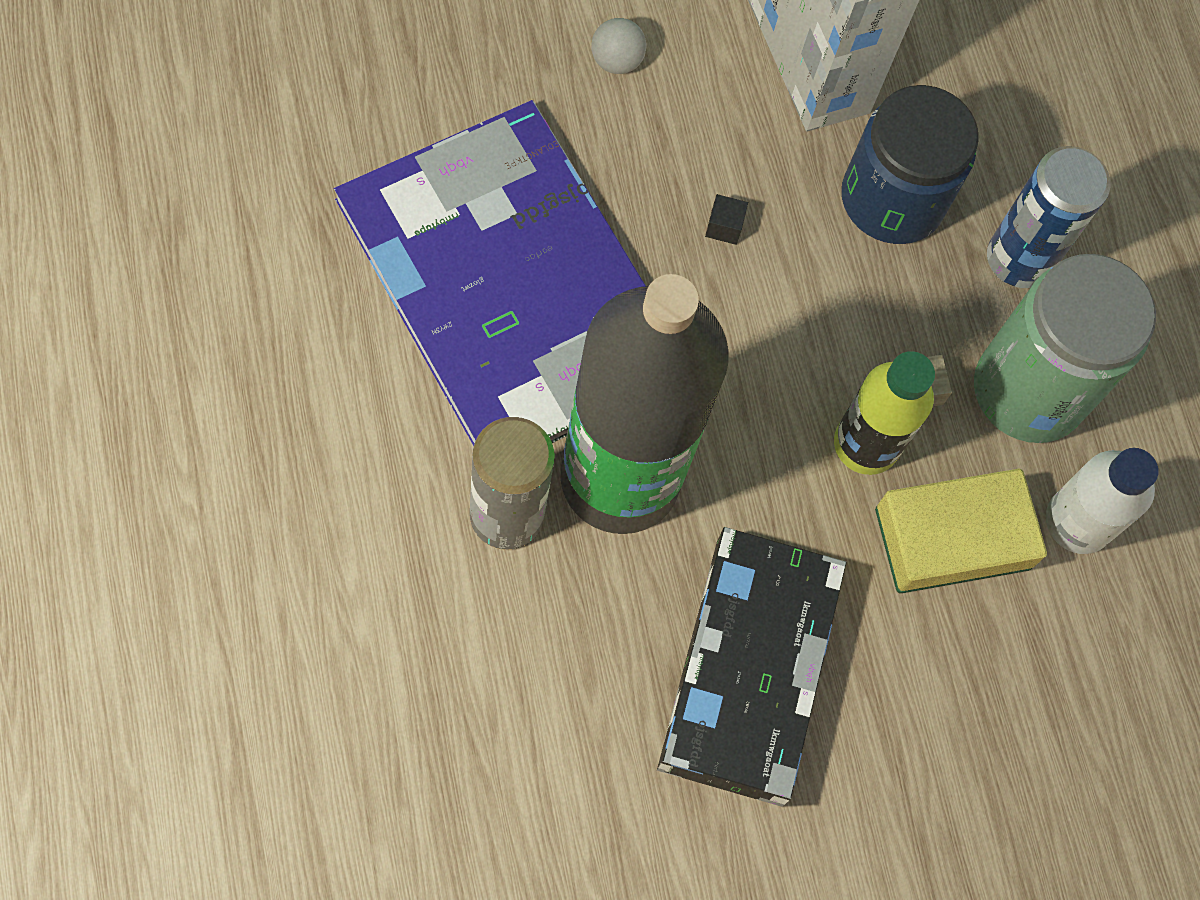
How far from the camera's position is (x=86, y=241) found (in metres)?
1.353

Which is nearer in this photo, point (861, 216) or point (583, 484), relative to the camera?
point (583, 484)

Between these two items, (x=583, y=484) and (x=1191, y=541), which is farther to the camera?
(x=1191, y=541)

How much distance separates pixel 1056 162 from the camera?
1.289 metres

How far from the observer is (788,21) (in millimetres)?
1399

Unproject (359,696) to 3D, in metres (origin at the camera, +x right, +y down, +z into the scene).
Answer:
(-0.165, 0.169, 1.256)

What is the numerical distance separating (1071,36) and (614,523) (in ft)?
1.877

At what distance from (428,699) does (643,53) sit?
0.526m

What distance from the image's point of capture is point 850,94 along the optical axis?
1.399 meters

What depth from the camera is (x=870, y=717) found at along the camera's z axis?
4.202ft

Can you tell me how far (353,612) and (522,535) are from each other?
0.426 feet

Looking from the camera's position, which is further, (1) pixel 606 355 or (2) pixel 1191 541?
(2) pixel 1191 541

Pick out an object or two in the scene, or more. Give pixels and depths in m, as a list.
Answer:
- can (510, 482): 1.176 m
- cube (726, 219): 1.375 m

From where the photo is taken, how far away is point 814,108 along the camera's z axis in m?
1.401

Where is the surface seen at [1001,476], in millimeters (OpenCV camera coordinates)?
(287, 19, 1310)

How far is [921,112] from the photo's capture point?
52.16 inches

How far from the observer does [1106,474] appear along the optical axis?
124.9 centimetres

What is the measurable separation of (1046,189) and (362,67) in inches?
20.82
